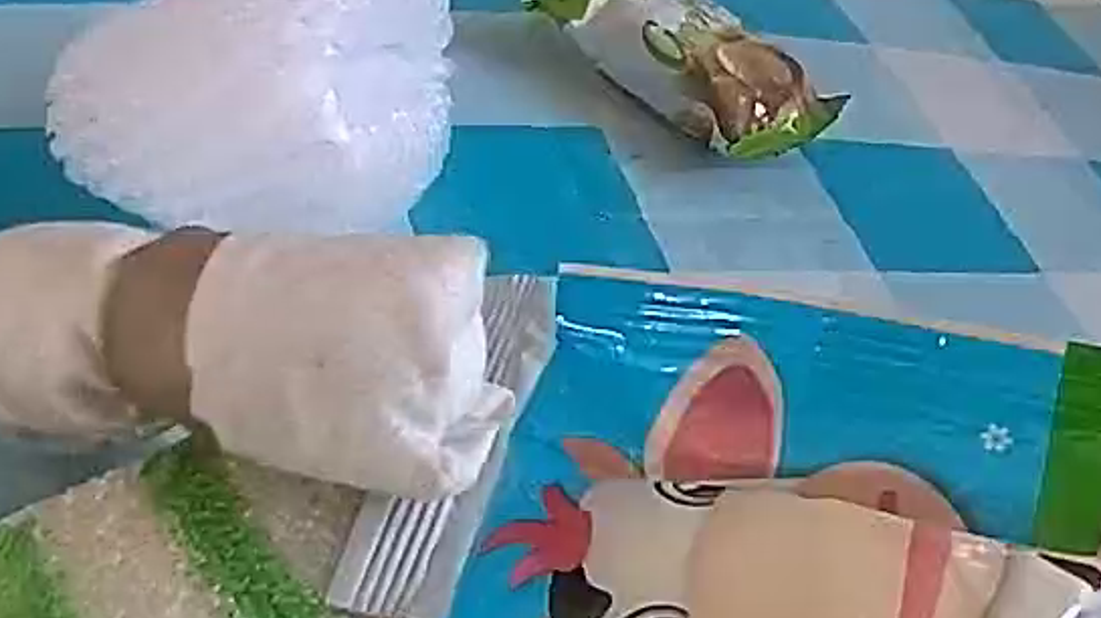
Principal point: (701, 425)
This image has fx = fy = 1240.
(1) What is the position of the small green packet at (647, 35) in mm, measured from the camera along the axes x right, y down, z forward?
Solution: (-11, -91, 307)
